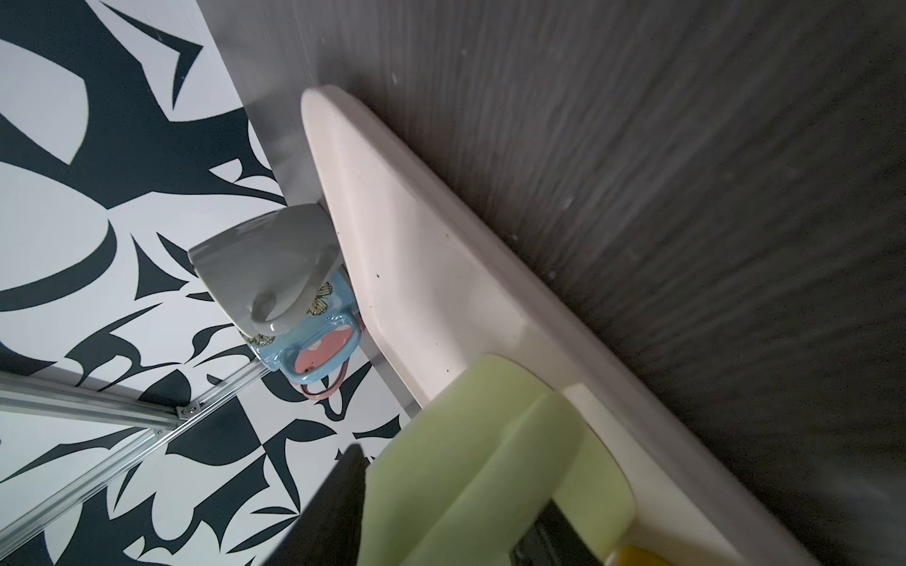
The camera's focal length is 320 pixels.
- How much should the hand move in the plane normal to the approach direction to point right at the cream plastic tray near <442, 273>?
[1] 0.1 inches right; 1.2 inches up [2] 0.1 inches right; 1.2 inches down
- 1
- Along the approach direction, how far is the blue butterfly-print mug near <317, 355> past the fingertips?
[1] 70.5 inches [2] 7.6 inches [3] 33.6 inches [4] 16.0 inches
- 2
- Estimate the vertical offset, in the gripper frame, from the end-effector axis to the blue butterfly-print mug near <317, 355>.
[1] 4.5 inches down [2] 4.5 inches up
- 1
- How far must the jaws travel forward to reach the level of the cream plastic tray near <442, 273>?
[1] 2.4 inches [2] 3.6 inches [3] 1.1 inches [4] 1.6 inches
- 1
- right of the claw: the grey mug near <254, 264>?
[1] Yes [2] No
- 2
